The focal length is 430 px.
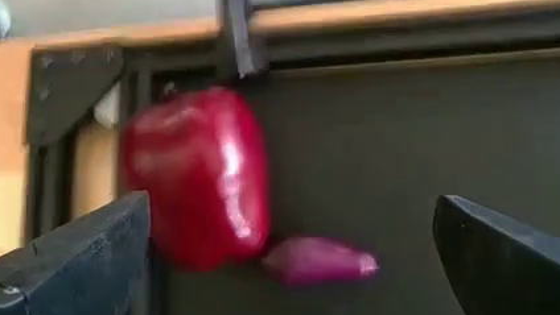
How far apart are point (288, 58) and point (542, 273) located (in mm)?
201

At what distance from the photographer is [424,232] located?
0.245 metres

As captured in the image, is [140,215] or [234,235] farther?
[234,235]

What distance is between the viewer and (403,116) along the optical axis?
0.256 m

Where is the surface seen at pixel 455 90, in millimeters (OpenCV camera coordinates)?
(101, -39, 256)

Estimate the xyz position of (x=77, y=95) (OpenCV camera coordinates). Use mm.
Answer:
(-127, -39, 255)

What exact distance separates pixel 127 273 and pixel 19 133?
0.772 ft

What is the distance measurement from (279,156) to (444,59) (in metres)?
0.112

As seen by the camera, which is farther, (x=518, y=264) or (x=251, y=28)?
(x=251, y=28)

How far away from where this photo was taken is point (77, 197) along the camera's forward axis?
256 mm

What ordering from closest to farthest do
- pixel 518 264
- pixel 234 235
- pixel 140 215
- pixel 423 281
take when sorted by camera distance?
pixel 518 264 < pixel 140 215 < pixel 234 235 < pixel 423 281

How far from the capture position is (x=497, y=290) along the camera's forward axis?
0.085m

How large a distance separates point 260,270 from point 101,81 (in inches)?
5.96

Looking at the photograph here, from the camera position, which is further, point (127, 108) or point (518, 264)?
point (127, 108)

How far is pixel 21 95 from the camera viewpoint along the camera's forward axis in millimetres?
280

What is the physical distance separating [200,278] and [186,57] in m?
0.135

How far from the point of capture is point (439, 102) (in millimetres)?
255

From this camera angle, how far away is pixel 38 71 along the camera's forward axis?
268mm

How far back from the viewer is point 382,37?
0.254 m

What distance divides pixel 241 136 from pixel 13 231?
167 mm

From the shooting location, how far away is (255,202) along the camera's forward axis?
0.216 meters

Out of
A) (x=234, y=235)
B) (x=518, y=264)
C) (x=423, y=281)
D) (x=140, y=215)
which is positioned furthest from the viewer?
(x=423, y=281)

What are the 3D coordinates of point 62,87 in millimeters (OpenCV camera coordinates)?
(-139, -45, 259)
